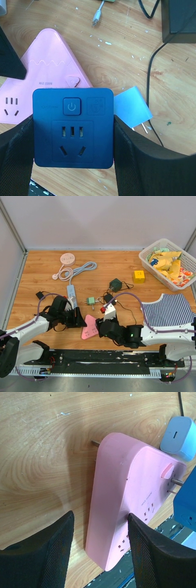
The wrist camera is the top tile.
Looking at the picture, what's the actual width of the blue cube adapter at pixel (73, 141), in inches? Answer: 2.2 in.
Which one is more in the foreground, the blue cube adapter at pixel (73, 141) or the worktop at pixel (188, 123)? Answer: The blue cube adapter.
